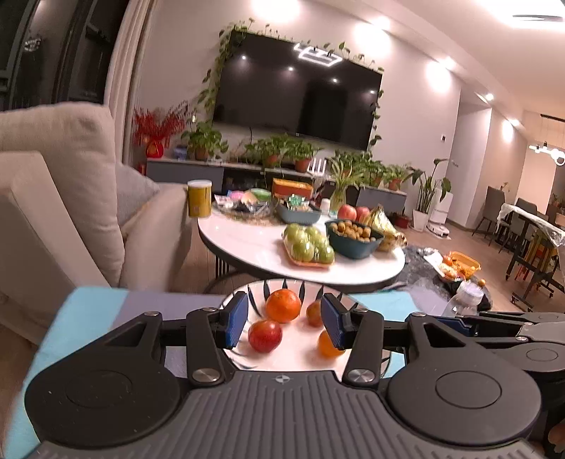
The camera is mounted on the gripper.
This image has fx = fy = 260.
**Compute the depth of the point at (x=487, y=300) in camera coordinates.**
0.81 m.

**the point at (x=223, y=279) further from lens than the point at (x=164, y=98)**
Nope.

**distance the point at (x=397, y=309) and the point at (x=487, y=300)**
0.80 m.

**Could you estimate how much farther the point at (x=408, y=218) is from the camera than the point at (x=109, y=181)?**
2.66 m.

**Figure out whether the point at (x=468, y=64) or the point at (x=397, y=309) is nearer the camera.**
The point at (x=397, y=309).

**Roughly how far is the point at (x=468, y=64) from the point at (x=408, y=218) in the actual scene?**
2.42 m.

